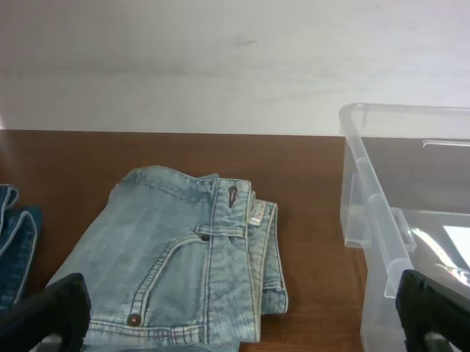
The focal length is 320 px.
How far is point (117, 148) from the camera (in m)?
0.584
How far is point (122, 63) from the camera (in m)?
0.584
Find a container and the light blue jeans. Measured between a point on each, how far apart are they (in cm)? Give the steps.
Container: at (450, 197), depth ≈ 38.5 cm
Light blue jeans: at (176, 262), depth ≈ 29.1 cm
Difference across the image ≈ 31.8 cm
Depth difference = 38.5 - 29.1 = 9.4 cm
Total distance = √(difference across the image² + depth difference²) = √(31.8² + 9.4²) = 33.2 cm
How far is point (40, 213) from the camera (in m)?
0.378
